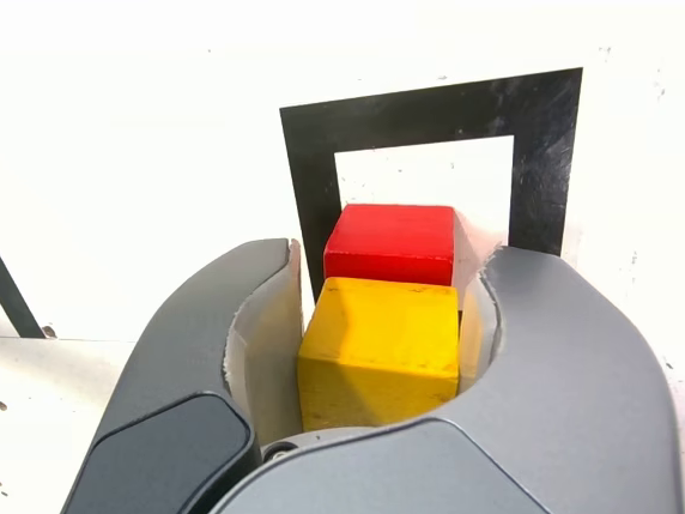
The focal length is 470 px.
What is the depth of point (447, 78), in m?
0.151
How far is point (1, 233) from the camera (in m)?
0.240
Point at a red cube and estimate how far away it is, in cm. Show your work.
Position in the image: (392, 243)
Endpoints: (328, 240), (453, 246)
Apparent size = sqrt((453 - 328)^2 + (246 - 240)^2) = 125 px
True size ≈ 3.9 cm
Distance from the camera = focal length * true size / apparent size = 470 * 3.9 / 125 = 14.7 cm
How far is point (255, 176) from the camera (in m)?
0.186
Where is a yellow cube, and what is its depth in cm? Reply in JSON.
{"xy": [380, 350], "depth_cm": 11.5}
